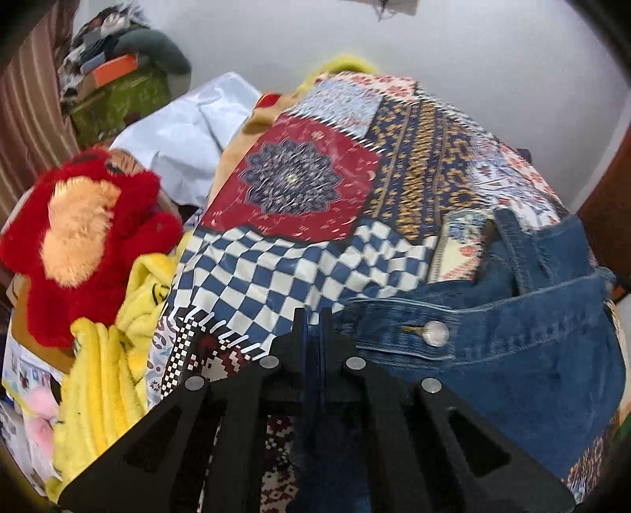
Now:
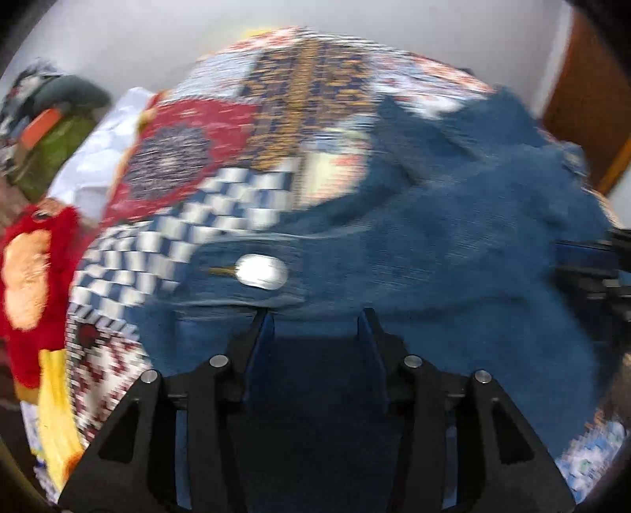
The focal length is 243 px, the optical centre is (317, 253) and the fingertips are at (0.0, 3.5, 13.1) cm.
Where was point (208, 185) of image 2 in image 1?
[363, 233]
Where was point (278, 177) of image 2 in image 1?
[423, 251]
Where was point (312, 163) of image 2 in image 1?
[448, 248]
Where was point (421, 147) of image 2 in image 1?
[523, 261]
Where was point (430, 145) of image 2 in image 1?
[528, 260]
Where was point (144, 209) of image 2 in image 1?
[266, 221]
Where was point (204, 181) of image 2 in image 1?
[351, 224]
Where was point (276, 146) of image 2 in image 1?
[407, 211]
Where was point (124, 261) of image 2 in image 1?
[260, 276]
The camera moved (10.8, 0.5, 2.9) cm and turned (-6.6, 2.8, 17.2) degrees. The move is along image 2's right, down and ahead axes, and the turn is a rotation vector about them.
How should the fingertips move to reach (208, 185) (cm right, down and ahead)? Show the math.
Match in image 1: (363, 233)
Lens distortion: too large to triangulate
Depth ≈ 17.7 cm
Right of the camera ≈ -8.8 cm
Down from the camera ≈ -5.5 cm
Offset = (right, down, depth) − fingertips = (-8.8, -5.5, 17.7) − (0.0, 3.5, 13.1) = (-8.8, -9.0, 4.6) cm
Is that point where the fingertips would close? no
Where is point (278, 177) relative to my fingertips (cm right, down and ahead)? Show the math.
Match in image 1: (423, 251)
Lens distortion: too large to triangulate
Depth ≈ 17.8 cm
Right of the camera ≈ -3.0 cm
Down from the camera ≈ -5.9 cm
Offset = (right, down, depth) − fingertips = (-3.0, -5.9, 17.8) − (0.0, 3.5, 13.1) = (-3.0, -9.4, 4.7) cm
Is that point where the fingertips would close? no
